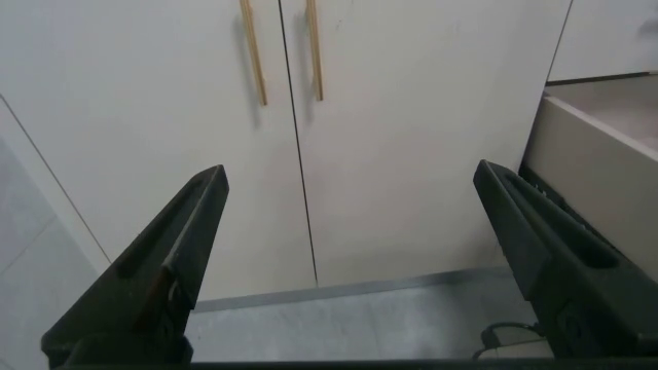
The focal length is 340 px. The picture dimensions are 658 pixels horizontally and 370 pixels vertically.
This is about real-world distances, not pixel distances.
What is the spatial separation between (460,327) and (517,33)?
2.137 feet

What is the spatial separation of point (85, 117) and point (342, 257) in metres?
0.535

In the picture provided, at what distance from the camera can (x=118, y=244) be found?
2.165 feet

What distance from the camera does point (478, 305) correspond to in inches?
33.56

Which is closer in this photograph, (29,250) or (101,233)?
(29,250)

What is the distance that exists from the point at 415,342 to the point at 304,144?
21.57 inches

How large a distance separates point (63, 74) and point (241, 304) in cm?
62.8

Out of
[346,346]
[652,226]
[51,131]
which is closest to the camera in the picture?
[652,226]

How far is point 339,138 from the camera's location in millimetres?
573

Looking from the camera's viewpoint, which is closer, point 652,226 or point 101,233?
point 652,226

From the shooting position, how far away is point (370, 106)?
1.786 feet

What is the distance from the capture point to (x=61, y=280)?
0.610m

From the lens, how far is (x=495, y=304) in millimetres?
852

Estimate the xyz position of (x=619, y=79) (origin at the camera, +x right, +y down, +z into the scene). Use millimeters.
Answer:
(498, -191, 567)

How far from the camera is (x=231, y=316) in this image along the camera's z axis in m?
0.867

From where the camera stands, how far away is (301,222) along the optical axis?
675mm

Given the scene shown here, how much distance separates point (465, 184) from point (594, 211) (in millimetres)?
208

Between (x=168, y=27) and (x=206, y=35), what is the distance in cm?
5.0

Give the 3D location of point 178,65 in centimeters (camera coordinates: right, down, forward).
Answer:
(-21.6, -18.1, 48.1)

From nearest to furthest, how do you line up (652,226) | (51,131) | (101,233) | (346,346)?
(652,226)
(51,131)
(101,233)
(346,346)

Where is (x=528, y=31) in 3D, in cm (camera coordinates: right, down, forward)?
(30.2, -24.0, 49.9)

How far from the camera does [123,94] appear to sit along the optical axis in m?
0.496

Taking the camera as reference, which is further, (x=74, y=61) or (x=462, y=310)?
(x=462, y=310)
